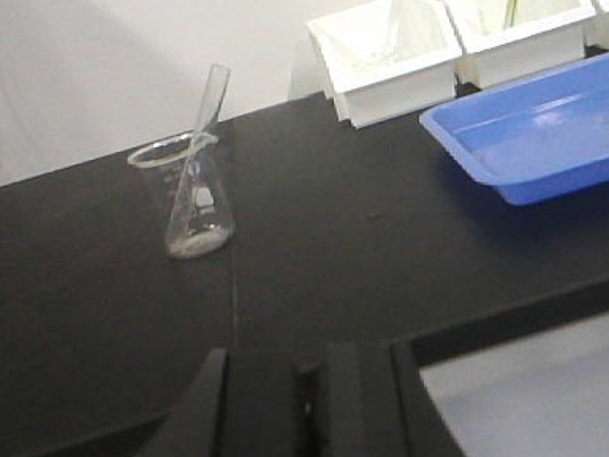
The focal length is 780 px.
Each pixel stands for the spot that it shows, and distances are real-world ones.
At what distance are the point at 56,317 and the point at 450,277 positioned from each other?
1.126 ft

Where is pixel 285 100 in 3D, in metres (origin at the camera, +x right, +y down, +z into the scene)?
(-0.029, -0.197, 1.192)

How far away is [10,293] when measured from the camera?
760 millimetres

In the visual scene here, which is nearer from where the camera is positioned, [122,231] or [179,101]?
[122,231]

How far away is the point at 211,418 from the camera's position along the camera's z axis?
0.325ft

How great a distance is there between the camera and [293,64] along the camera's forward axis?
1.18 meters

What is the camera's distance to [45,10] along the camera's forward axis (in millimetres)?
1116

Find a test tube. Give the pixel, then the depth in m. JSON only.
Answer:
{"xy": [209, 111], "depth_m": 0.712}

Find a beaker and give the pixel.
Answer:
[193, 217]

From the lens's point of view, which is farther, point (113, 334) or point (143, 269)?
point (143, 269)

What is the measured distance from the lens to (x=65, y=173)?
1157 mm

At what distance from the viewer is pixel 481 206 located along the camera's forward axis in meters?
0.64

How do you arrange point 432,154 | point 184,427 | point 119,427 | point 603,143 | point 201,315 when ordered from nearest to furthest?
point 184,427
point 119,427
point 201,315
point 603,143
point 432,154

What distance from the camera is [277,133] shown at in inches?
40.33

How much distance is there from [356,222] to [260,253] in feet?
0.29

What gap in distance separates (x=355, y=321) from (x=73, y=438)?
0.20m

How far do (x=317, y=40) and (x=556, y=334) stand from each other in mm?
561

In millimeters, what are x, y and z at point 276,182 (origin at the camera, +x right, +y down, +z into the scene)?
(-31, -50, 846)

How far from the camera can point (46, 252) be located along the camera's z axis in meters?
0.84
